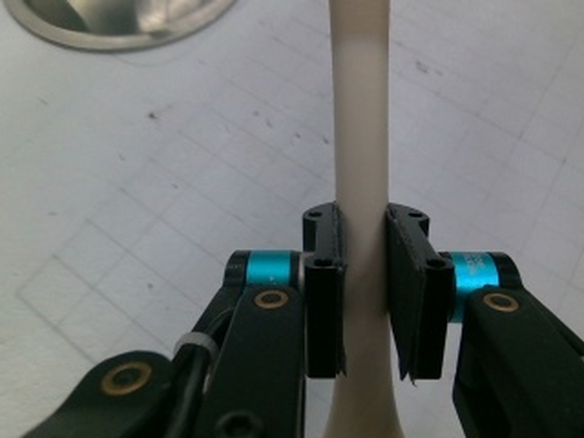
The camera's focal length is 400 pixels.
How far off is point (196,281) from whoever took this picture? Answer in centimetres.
Point (196,281) is at a depth of 17.2 cm.
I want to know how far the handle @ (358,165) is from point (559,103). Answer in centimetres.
Between the handle @ (358,165) and point (559,103), the distance is 18.0 cm.
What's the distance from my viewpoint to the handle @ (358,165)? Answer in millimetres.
The handle @ (358,165) appears at a camera distance of 89 mm.
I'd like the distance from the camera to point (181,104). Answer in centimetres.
Along the camera's viewing axis, point (181,104) is 21.0 cm out.
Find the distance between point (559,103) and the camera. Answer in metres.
The camera is separated from point (559,103) by 0.203 m.
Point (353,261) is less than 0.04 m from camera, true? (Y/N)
N.
